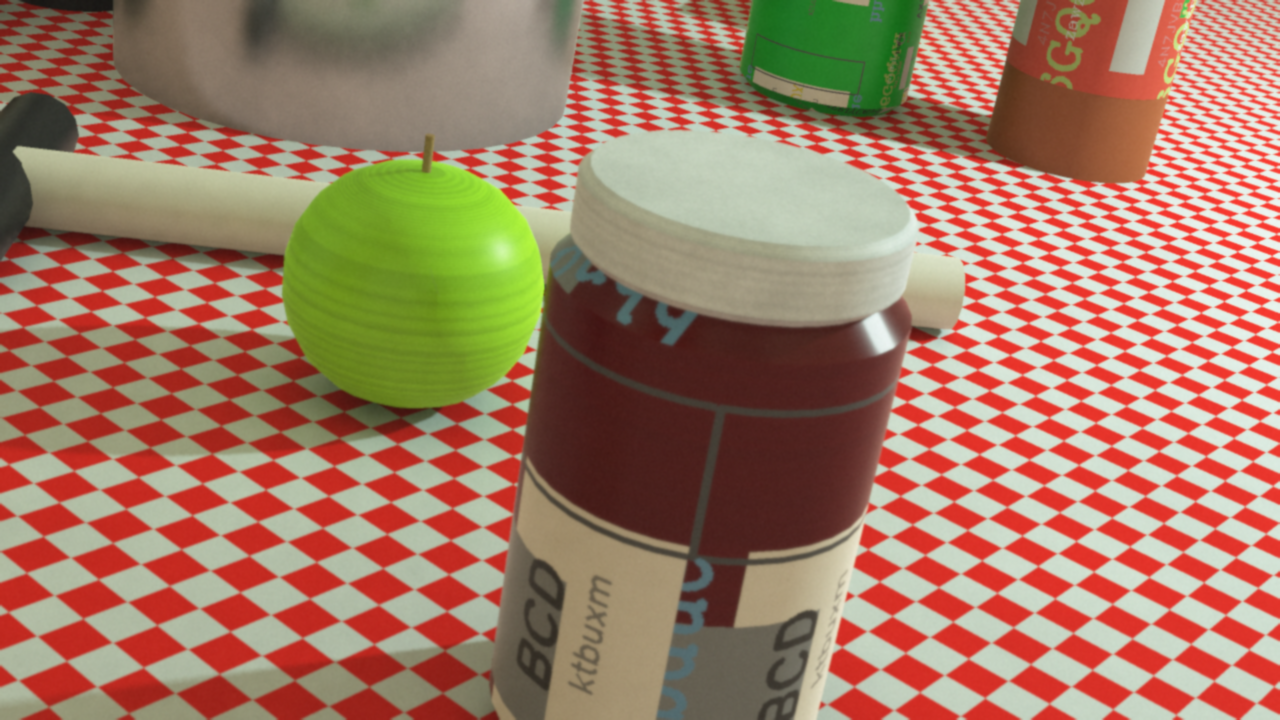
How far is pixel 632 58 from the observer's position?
2.796 ft

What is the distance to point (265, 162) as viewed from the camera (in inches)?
25.02

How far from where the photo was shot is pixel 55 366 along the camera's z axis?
46.5cm

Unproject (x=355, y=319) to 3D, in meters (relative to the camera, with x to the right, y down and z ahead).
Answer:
(-0.073, -0.010, 0.440)

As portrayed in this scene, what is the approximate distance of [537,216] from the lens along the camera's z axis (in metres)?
0.557

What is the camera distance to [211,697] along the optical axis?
34.8 centimetres

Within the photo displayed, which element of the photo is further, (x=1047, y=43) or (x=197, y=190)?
(x=1047, y=43)

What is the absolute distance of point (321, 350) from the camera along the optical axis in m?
0.451

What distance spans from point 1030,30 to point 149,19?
38.3 centimetres

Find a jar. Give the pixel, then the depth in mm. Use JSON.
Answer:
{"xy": [701, 431], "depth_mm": 297}

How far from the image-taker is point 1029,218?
71.8cm

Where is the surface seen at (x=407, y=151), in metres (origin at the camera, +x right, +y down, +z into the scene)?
(-0.091, -0.081, 0.671)

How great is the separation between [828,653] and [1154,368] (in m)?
0.290

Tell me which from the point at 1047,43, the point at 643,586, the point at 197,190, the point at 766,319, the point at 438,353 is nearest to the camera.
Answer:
the point at 766,319

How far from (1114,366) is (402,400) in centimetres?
25.9

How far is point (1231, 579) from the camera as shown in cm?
46.0

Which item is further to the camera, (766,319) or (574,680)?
(574,680)

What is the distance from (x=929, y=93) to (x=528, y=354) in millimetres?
427
